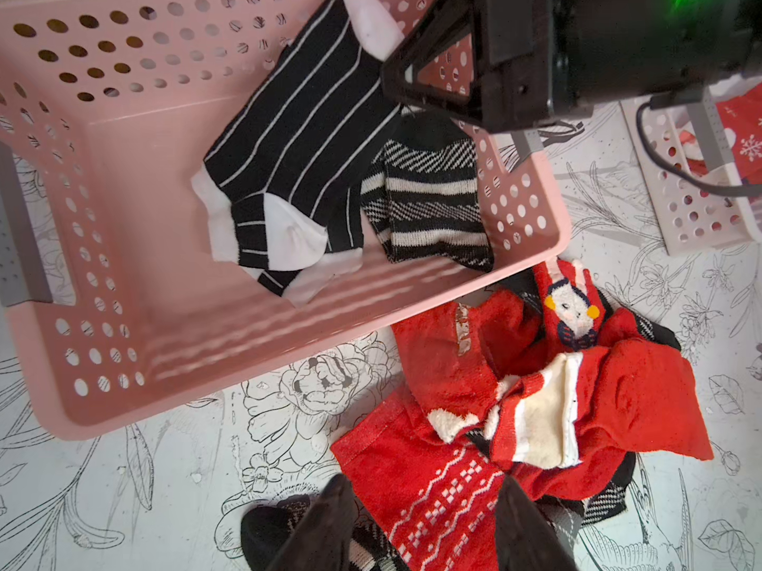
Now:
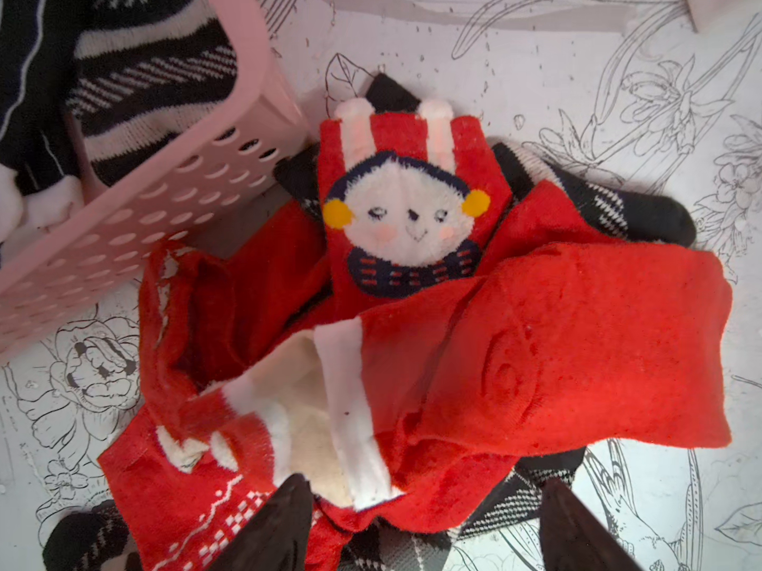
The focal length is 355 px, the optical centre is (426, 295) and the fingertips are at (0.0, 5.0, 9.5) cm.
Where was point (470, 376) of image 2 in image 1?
[611, 397]
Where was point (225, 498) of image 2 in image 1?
[441, 476]
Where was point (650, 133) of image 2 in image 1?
[652, 296]
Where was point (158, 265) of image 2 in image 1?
[454, 310]
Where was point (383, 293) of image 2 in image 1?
[570, 346]
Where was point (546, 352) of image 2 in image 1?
[640, 390]
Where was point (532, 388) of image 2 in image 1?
[634, 409]
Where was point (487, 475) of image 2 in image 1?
[614, 460]
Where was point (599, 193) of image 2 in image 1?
[641, 319]
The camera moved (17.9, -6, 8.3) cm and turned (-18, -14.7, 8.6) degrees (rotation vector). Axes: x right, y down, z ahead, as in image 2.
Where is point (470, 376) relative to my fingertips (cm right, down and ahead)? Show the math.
In image 1: (611, 397)
Lens distortion: small
Without the rotation = (611, 397) rotated by (18, 14.7, -8.6) degrees = (747, 250)
Parallax in x = 747 - 470 = 277 px
Pixels from centre = 747 - 426 = 321 px
Depth = (focal length · move right - pixels from centre · move ahead) / parallax = (355 · 17.9 - 321 · 8.3) / 277 = (6354.5 - 2664.3) / 277 = 3690.2 / 277 = 13.3 cm
Right of the camera ≈ 1.7 cm
Down from the camera ≈ 2.8 cm
Offset = (right, down, depth) - fingertips = (1.7, 2.8, 13.3) - (0.0, 5.0, 9.5) = (1.7, -2.2, 3.8) cm
Is that point where the fingertips would close? no
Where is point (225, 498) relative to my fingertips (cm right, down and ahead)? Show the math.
In image 1: (441, 476)
Lens distortion: small
Without the rotation = (441, 476) rotated by (18, 14.7, -8.6) degrees = (547, 346)
Parallax in x = 547 - 225 = 322 px
Pixels from centre = 547 - 426 = 121 px
Depth = (focal length · move right - pixels from centre · move ahead) / parallax = (355 · 17.9 - 121 · 8.3) / 322 = (6354.5 - 1004.3) / 322 = 5350.2 / 322 = 16.6 cm
Right of the camera ≈ -9.4 cm
Down from the camera ≈ 8.9 cm
Offset = (right, down, depth) - fingertips = (-9.4, 8.9, 16.6) - (0.0, 5.0, 9.5) = (-9.4, 3.9, 7.1) cm
Is that point where the fingertips would close? no
